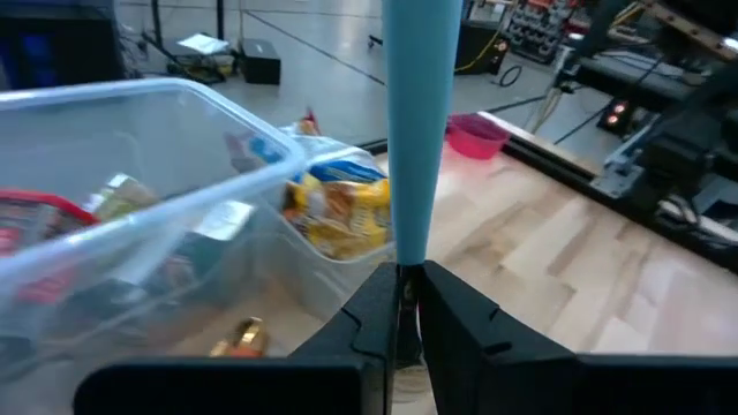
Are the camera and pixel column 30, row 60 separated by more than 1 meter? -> Yes.
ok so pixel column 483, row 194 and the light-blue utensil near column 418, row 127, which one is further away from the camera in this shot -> Pixel column 483, row 194.
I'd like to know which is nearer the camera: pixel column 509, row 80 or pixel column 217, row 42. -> Pixel column 217, row 42.
